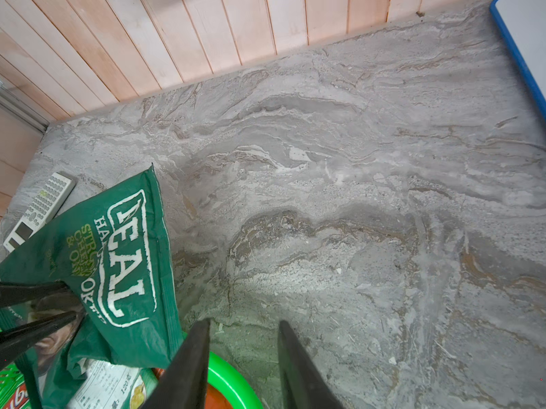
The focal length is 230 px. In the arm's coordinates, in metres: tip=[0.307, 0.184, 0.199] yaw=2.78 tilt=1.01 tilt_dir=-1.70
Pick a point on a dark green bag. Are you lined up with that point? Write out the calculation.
Dark green bag: pixel (102, 247)
Where the gripper would land if lowered vertically: (303, 334)
Gap right in the picture ≈ -0.174 m
Gap up in the picture ≈ 0.069 m
Picture right, in the arm's axes = (cos(yaw), sin(yaw)) = (cos(2.78), sin(2.78)) = (-0.935, 0.354)
Picture up, in the arm's axes = (-sin(yaw), cos(yaw)) = (-0.354, -0.935)
Move = gap right · picture right + gap up · picture up = -0.174 · (-0.935, 0.354) + 0.069 · (-0.354, -0.935) = (0.138, -0.126) m
Goal = tip + move = (0.307, 0.184) + (0.138, -0.126) = (0.445, 0.058) m
Length of the move = √(0.138² + (-0.126)²) = 0.187 m
Lined up (within 0.02 m)? 0.187 ≥ 0.02, so no
